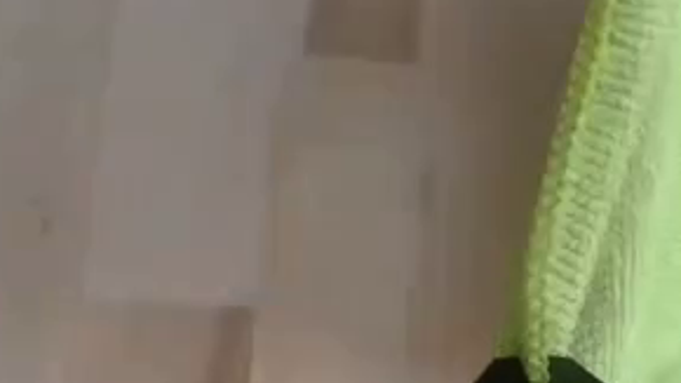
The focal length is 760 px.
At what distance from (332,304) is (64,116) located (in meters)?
0.083

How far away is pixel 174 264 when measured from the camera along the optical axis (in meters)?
0.199

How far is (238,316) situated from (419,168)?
2.36 inches

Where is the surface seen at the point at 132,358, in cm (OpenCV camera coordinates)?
(-5.0, 4.1, 19.4)

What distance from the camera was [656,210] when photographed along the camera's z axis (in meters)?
0.186

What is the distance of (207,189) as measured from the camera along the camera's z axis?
20.3cm

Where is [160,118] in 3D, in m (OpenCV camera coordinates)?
(-0.045, -0.018, 0.208)

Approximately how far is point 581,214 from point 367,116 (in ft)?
0.354

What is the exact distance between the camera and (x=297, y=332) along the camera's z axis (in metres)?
0.194

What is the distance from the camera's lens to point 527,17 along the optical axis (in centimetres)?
21.2

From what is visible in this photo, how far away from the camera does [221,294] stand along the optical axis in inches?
7.75

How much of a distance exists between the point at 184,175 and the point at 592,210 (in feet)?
0.407

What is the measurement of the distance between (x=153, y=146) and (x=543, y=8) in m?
0.111

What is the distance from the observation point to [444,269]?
0.196 metres

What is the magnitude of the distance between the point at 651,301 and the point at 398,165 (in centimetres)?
7.5

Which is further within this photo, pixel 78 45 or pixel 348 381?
pixel 78 45

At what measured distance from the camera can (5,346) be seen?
0.642ft

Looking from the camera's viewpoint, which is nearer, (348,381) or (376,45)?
(348,381)

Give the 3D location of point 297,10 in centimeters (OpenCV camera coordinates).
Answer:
(-1.0, -4.8, 21.4)

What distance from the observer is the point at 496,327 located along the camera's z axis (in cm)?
19.2
